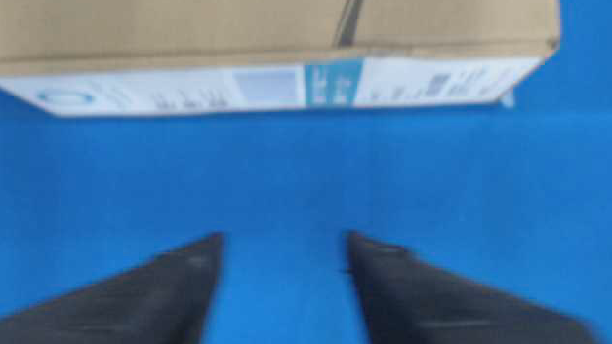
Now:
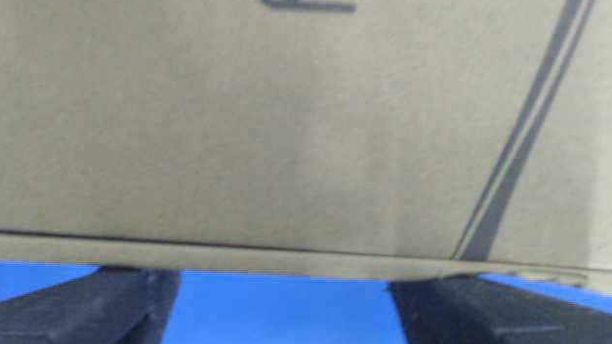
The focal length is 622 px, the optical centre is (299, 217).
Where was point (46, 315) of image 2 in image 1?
on the gripper
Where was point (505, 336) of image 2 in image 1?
on the gripper
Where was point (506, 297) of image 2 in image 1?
on the gripper
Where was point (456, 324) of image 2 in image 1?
on the gripper
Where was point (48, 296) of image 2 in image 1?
on the gripper
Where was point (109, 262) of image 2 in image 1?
moved
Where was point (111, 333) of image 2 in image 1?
on the gripper
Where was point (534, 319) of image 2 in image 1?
on the gripper
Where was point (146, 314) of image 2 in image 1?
on the gripper
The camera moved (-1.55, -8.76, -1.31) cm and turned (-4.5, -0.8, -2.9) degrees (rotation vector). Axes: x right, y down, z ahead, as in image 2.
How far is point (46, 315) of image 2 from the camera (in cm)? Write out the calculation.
In image 1: it moves with the camera, so can't triangulate
Depth by eye ≈ 10.5 cm
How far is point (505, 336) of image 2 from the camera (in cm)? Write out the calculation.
In image 1: it moves with the camera, so can't triangulate
Depth by eye ≈ 9.5 cm
